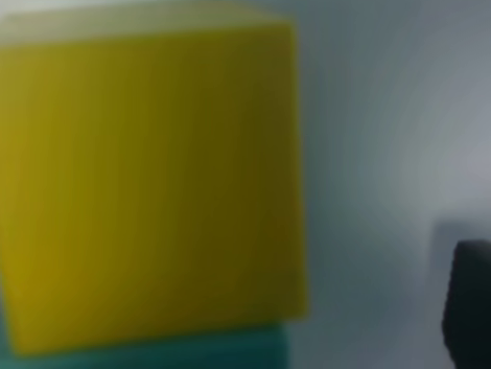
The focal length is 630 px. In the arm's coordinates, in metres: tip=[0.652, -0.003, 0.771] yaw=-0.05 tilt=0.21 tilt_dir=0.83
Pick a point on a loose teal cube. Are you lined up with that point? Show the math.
Loose teal cube: at (136, 353)
Spot straight below the gripper: (167, 266)
Gap right in the picture ≈ -0.011 m
Gap up in the picture ≈ 0.005 m (measured in the arm's xy plane; from this camera angle, the point appears below the landing spot)
Picture right, in the arm's axes = (cos(yaw), sin(yaw)) = (cos(-0.05), sin(-0.05)) = (0.999, -0.050)
Picture up, in the arm's axes = (-sin(yaw), cos(yaw)) = (0.050, 0.999)
Move = gap right × picture right + gap up × picture up = -0.011 × (0.999, -0.050) + 0.005 × (0.050, 0.999) = (-0.011, 0.006) m
Target = tip + move = (0.652, -0.003) + (-0.011, 0.006) = (0.641, 0.003) m
Distance to move = √((-0.011)² + 0.006²) = 0.013 m
Lined up (within 0.02 m)? 0.013 < 0.02, so yes
